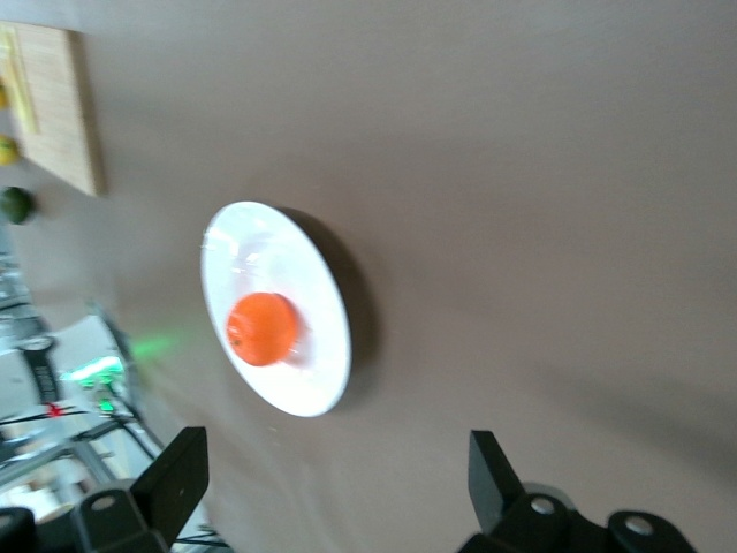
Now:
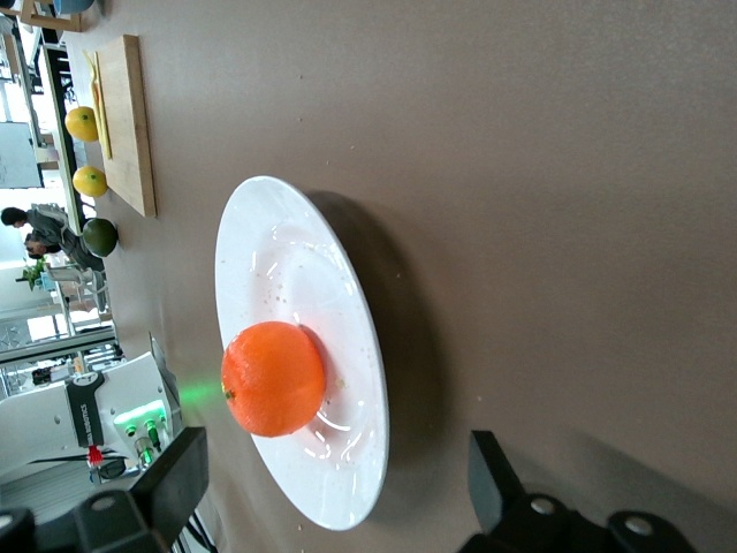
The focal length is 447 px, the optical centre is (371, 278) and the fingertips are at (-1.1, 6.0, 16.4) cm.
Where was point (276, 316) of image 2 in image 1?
[255, 287]
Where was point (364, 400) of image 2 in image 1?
[326, 338]
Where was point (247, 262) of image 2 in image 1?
[231, 251]
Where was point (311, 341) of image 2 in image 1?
[286, 304]
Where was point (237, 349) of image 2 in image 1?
[239, 312]
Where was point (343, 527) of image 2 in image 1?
[318, 410]
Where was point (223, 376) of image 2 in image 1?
[227, 330]
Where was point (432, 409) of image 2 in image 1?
[369, 340]
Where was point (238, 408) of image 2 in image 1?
[243, 350]
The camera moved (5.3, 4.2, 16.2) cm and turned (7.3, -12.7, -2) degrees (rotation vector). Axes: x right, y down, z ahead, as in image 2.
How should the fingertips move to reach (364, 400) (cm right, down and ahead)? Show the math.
Match in image 1: (326, 338)
Lens distortion: small
Corrected for the turn = (326, 338) rotated by (-7.3, 12.7, 2) degrees = (423, 398)
Disparity in x = 423 - 364 = 59 px
Pixels from centre = 423 - 371 = 52 px
Depth = (focal length * move right - pixels from centre * move ahead) / disparity = (447 * 5.3 - 52 * 16.2) / 59 = (2369.1 - 842.4) / 59 = 1526.7 / 59 = 25.9 cm
Right of the camera = (x - centre x) * depth / focal length = (364 - 371) * 25.9 / 447 = -0.4 cm
Down from the camera = (y - centre y) * depth / focal length = (400 - 278) * 25.9 / 447 = 7.1 cm
Offset = (right, down, depth) - fingertips = (-0.4, 7.1, 25.9) - (-1.1, 6.0, 16.4) = (0.7, 1.1, 9.5) cm
If I closed now, would that point be between the fingertips? no
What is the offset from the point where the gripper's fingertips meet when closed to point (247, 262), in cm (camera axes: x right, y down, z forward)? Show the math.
Match in image 1: (231, 251)
Lens distortion: small
Corrected for the turn = (231, 251) rotated by (-7.3, 12.7, 2) degrees = (334, 305)
Disparity in x = 334 - 247 = 87 px
Pixels from centre = 334 - 371 = -37 px
Depth = (focal length * move right - pixels from centre * move ahead) / disparity = (447 * 5.3 - (-37) * 16.2) / 87 = (2369.1 - (-599.4)) / 87 = 2968.5 / 87 = 34.1 cm
Right of the camera = (x - centre x) * depth / focal length = (247 - 371) * 34.1 / 447 = -9.5 cm
Down from the camera = (y - centre y) * depth / focal length = (262 - 278) * 34.1 / 447 = -1.2 cm
Offset = (right, down, depth) - fingertips = (-9.5, -1.2, 34.1) - (-1.1, 6.0, 16.4) = (-8.4, -7.2, 17.7) cm
If I closed now, would that point be between the fingertips? no
